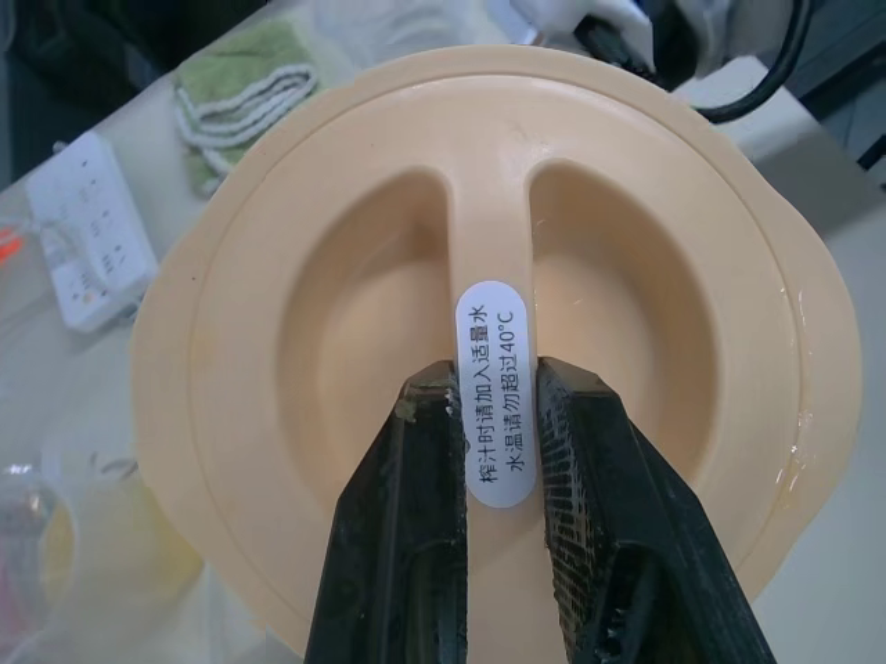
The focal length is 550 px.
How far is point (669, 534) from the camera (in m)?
0.06
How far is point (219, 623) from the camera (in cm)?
37.2
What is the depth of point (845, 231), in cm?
32.1
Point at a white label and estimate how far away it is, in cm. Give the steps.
Position in the image: (490, 311)
Opposite edges: (491, 281), (500, 506)
Size in pixels = √((500 − 491)² + (506 − 281)²) = 225 px
Real size ≈ 4.1 cm
Distance = focal length × real size ÷ size in pixels = 550 × 4.1 ÷ 225 = 10.0 cm
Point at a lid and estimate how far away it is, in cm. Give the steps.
Position in the image: (540, 172)
Opposite edges: (133, 381), (844, 291)
Size in pixels = √((844 − 133)² + (381 − 291)²) = 717 px
Real size ≈ 14.0 cm
Distance = focal length × real size ÷ size in pixels = 550 × 14.0 ÷ 717 = 10.7 cm
